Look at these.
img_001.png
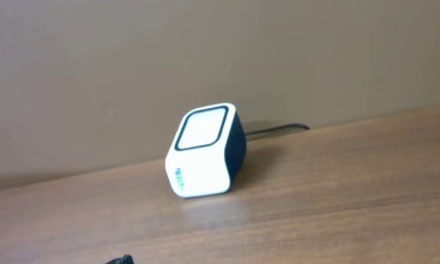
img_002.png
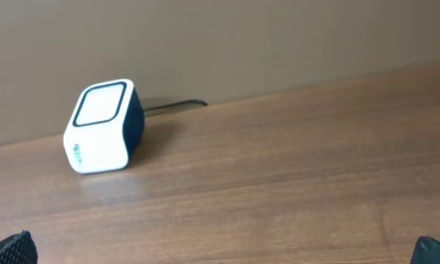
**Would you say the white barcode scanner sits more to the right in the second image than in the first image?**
no

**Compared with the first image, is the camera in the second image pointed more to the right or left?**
right

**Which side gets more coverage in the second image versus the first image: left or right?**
right

